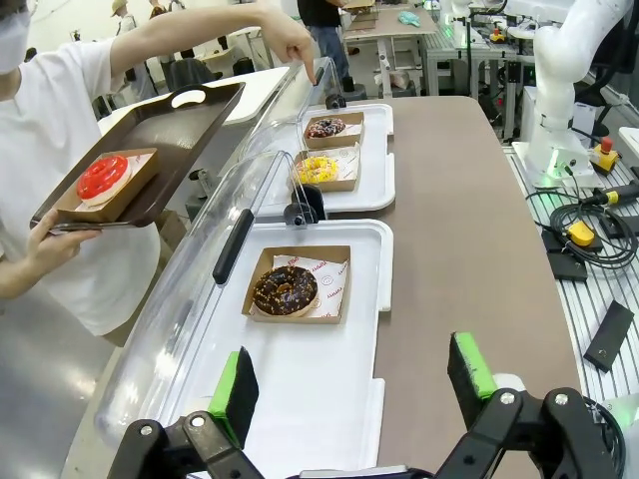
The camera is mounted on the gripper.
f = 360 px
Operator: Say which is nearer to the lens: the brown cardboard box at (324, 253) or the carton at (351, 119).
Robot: The brown cardboard box.
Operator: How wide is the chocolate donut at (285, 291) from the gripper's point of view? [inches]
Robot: 3.5 inches.
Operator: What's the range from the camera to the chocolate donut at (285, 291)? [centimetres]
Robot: 50.7 centimetres.
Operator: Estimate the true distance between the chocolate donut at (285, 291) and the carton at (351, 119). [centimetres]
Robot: 57.5 centimetres.
